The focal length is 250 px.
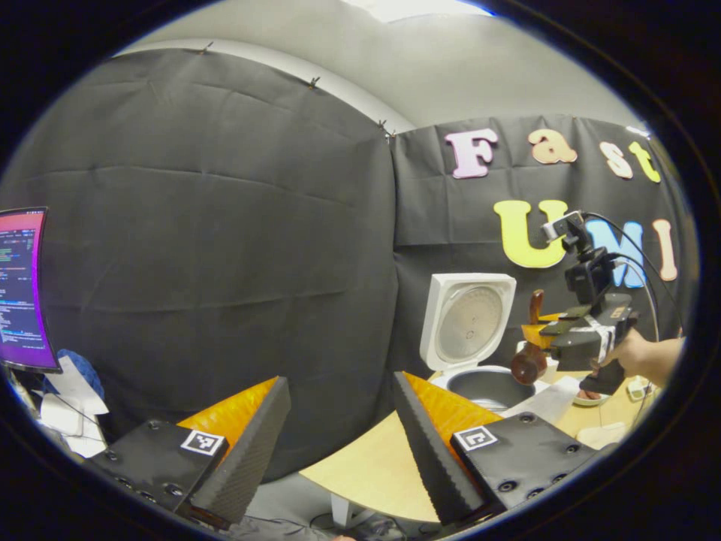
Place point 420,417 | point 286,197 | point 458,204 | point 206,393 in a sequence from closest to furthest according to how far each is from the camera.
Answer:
1. point 420,417
2. point 206,393
3. point 286,197
4. point 458,204

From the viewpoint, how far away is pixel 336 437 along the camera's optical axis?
2.935 ft

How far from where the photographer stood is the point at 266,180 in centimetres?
68.5

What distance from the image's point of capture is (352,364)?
0.99m

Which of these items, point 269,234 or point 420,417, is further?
point 269,234

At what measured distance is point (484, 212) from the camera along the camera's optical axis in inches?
38.80

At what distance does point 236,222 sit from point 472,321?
701 millimetres

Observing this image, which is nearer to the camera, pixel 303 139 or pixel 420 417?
pixel 420 417

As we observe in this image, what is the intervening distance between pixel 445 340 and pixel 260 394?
0.51 meters

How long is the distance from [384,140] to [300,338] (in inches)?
54.69

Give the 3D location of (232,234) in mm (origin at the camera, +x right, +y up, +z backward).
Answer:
(-358, 119, -598)

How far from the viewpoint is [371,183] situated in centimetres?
115.9

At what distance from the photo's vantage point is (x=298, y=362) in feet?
2.57

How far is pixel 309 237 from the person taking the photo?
837mm

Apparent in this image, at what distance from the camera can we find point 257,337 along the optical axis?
0.66m

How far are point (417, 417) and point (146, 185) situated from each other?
2.304 feet

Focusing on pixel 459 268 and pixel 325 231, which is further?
pixel 459 268

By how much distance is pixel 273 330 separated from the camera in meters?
0.71

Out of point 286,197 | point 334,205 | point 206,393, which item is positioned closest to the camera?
point 206,393

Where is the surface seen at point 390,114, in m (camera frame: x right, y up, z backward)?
(0.425, 2.152, -2.338)

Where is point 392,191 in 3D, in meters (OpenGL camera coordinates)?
(0.193, 0.518, -1.312)

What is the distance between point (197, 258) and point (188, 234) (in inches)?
2.92

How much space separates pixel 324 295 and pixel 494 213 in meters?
0.86
